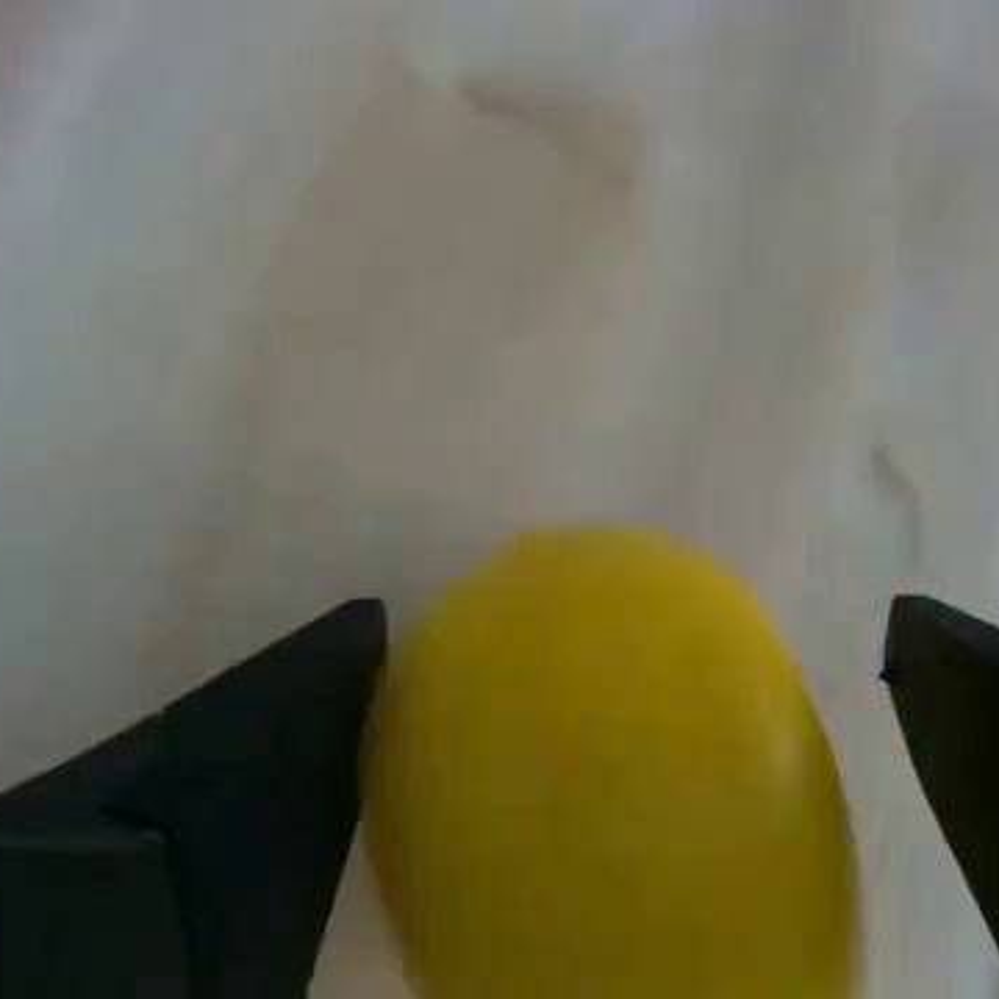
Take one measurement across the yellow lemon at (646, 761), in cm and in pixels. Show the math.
True span ≈ 4.8 cm
Opposite edges: (364, 761), (833, 761)
Span in the image = 833 - 364 = 469 px
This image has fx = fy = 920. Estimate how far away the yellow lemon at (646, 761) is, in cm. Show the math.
Distance from the camera = focal length × true span / span in the image = 920 × 4.8 / 469 = 9.4 cm
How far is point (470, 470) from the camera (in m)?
0.122
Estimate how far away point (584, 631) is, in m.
0.092
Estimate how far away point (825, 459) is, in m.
0.138
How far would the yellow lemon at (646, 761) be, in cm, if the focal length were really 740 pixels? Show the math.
Distance from the camera = focal length × true span / span in the image = 740 × 4.8 / 469 = 7.6 cm
